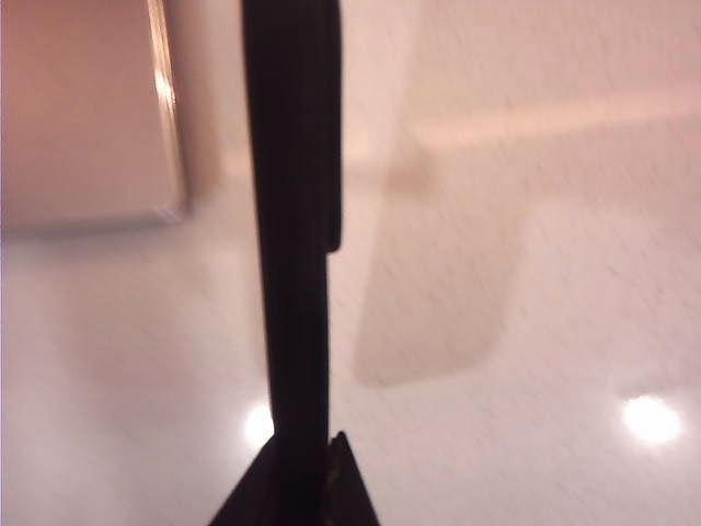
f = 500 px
[request] Is the point at [154, 196] at less than 4 inches from the camera?
Options: Yes | No
[reply] No
[request] Who's farther from the camera here, the point at [147, 385] or the point at [642, 150]?
Options: the point at [147, 385] | the point at [642, 150]
[reply] the point at [147, 385]
[request] For this image, determine the depth of the point at [616, 379].
Options: 8 inches | 5 inches | 12 inches | 19 inches
[reply] 8 inches
[request] What's the distance to the point at [616, 453] from the camera position?
Options: 28 inches | 8 inches | 15 inches | 52 inches
[reply] 8 inches
